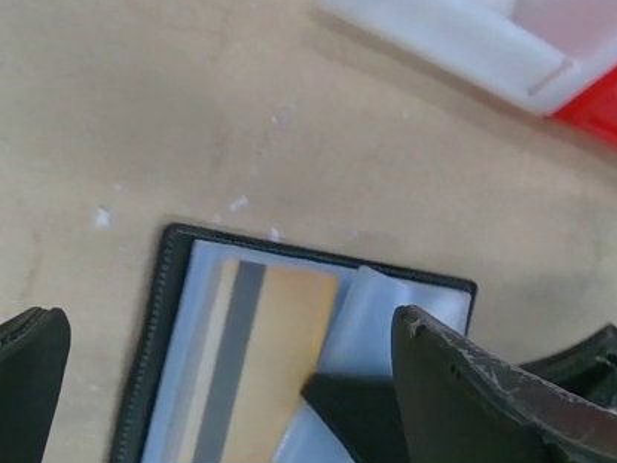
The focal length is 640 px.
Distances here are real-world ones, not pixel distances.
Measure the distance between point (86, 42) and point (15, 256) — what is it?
0.080 meters

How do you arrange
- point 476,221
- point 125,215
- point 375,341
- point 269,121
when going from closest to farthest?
point 125,215, point 269,121, point 375,341, point 476,221

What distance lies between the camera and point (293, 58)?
0.257 meters

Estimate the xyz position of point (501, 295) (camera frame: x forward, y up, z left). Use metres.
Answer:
(0.331, -0.032, -0.097)

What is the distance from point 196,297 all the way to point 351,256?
7.5cm

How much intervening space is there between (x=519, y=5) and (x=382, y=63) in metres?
0.075

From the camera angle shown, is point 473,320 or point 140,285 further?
point 473,320

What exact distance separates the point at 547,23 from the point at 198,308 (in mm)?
192

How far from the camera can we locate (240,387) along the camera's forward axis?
0.846ft

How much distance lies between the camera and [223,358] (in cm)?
25.3

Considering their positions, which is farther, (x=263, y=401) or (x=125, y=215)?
(x=263, y=401)

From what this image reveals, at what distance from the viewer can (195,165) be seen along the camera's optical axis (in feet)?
0.804

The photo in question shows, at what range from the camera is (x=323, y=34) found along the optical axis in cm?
26.1

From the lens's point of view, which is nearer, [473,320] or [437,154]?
[437,154]

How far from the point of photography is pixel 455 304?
303mm

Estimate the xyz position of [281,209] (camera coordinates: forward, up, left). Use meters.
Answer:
(0.265, 0.009, 0.012)

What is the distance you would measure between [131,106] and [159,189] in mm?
33

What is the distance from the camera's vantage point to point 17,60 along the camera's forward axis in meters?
0.209

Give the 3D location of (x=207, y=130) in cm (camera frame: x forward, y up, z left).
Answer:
(24.5, 3.9, 4.0)

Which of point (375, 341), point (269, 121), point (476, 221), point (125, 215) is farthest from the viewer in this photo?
point (476, 221)

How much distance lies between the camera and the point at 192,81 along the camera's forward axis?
239 millimetres

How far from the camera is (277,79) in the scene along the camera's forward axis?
25.5cm

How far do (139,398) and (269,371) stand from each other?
5.4 cm
